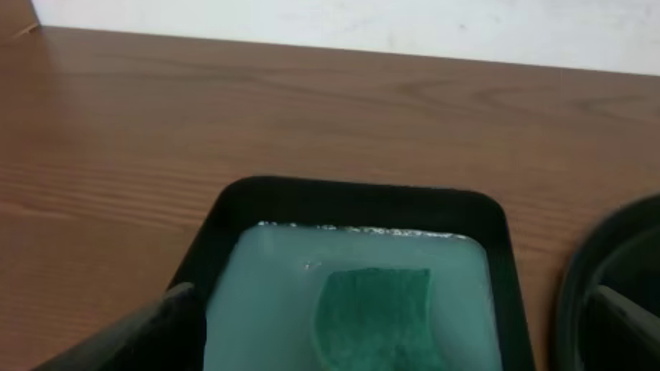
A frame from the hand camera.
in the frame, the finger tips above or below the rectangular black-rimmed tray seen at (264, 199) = Below
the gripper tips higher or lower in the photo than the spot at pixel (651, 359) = Higher
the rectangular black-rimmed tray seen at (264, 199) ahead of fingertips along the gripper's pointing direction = 20.4 centimetres
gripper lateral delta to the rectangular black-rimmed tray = Left by 9.0 centimetres
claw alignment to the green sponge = Left by 0.5 centimetres and down by 12.2 centimetres
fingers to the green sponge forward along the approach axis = 8.6 centimetres
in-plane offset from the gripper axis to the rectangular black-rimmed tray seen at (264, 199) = Left by 9.0 centimetres and down by 10.4 centimetres
